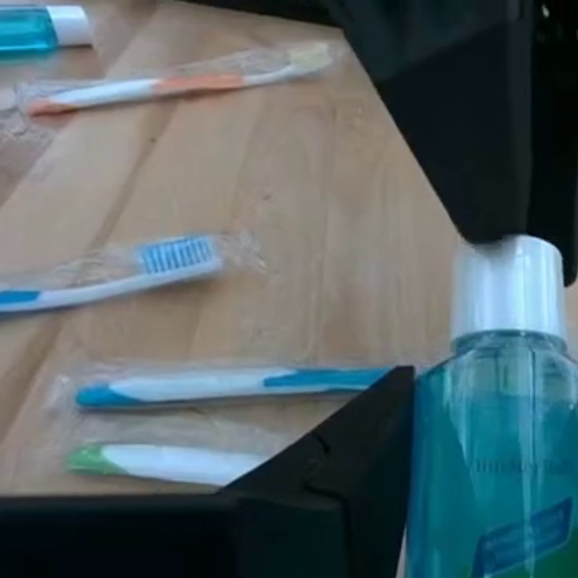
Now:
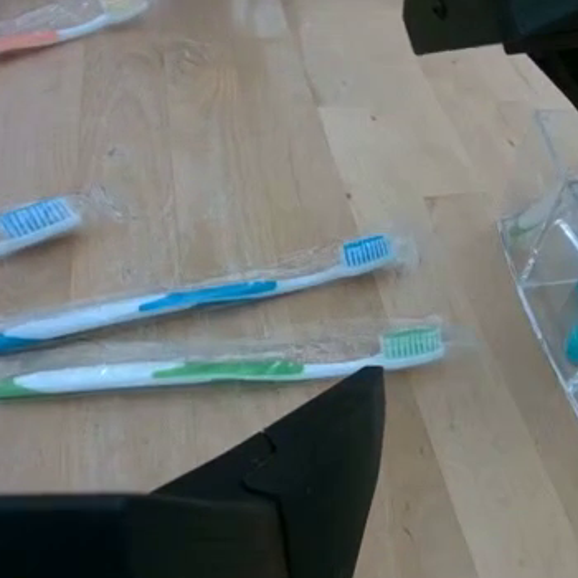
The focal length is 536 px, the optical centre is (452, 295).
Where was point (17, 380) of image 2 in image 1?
[105, 450]
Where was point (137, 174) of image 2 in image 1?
[290, 223]
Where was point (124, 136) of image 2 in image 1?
[284, 182]
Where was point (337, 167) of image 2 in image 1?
hidden
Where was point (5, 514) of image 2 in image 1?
on the gripper
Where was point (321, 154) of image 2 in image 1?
hidden
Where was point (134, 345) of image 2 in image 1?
[247, 428]
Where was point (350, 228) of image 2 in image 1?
hidden
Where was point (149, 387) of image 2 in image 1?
hidden
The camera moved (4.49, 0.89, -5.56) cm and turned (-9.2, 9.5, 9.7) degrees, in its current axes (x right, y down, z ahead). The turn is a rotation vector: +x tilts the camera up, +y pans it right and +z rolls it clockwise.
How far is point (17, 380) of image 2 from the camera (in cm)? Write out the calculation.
In image 1: (105, 450)
Lens distortion: too large to triangulate
Estimated depth ≈ 20.8 cm
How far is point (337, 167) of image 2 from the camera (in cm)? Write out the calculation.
In image 1: hidden, so can't triangulate
Estimated depth ≈ 33.5 cm
